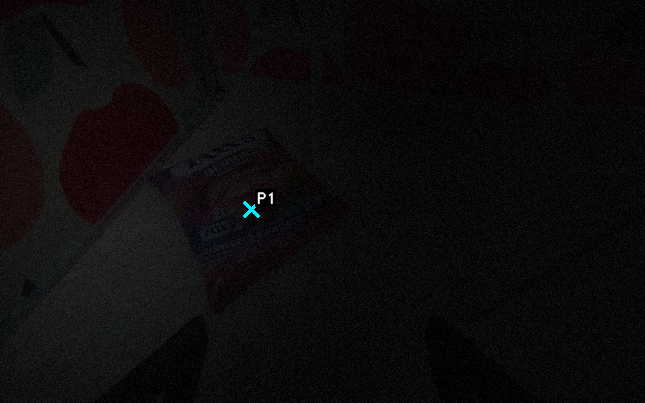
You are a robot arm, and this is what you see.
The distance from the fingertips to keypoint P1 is 108 mm.
